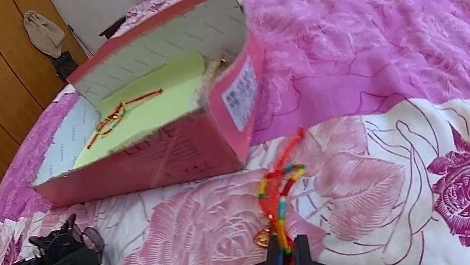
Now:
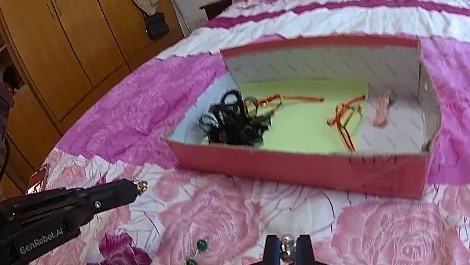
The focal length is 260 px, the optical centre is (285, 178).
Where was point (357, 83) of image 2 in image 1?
[191, 58]
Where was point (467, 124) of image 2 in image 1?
[318, 52]
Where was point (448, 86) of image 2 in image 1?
[297, 20]
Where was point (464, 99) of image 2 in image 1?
[315, 27]
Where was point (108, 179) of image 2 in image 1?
[15, 238]
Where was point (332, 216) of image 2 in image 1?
[145, 220]
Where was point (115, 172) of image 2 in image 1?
[20, 229]
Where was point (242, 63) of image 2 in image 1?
[88, 84]
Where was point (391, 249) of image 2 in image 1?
[204, 248]
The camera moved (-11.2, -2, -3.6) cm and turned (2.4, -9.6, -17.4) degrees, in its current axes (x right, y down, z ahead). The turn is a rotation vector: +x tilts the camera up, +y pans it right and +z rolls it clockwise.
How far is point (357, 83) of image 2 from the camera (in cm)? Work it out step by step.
Same point in image 1: (191, 58)
Lens distortion: too large to triangulate
Depth by eye ~ 30.6 cm
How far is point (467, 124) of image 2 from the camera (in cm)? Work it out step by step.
Same point in image 1: (318, 52)
Lens distortion: too large to triangulate
Depth by eye ~ 23.3 cm
